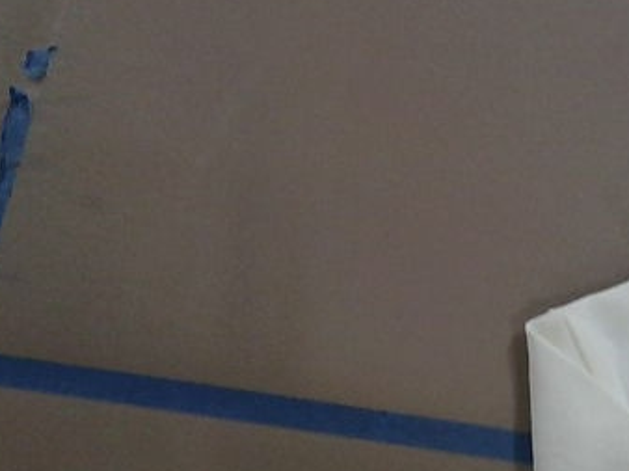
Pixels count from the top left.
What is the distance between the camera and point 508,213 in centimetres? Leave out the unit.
30.1
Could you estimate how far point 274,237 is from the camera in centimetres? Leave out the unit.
30.1
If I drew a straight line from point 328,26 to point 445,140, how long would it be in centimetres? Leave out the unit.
6.3
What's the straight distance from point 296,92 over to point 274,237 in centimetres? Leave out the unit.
5.6
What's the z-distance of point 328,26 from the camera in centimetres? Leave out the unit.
32.8
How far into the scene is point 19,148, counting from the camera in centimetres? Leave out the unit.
31.5
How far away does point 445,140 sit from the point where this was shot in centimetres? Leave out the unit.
31.1
